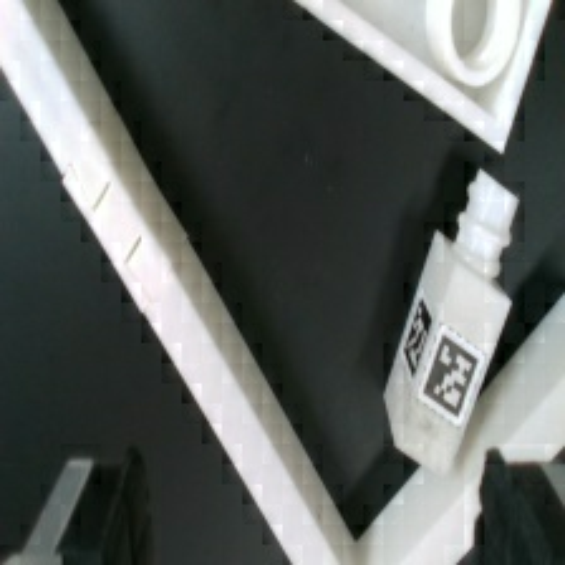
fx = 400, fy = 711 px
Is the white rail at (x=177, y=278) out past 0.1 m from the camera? Yes
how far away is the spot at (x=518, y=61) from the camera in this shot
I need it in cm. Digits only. 17.2
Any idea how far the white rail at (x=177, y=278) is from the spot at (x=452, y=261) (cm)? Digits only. 13.4
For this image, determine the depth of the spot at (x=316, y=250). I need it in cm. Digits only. 21.9
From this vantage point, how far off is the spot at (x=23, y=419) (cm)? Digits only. 24.2
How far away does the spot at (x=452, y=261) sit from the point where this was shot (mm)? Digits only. 194
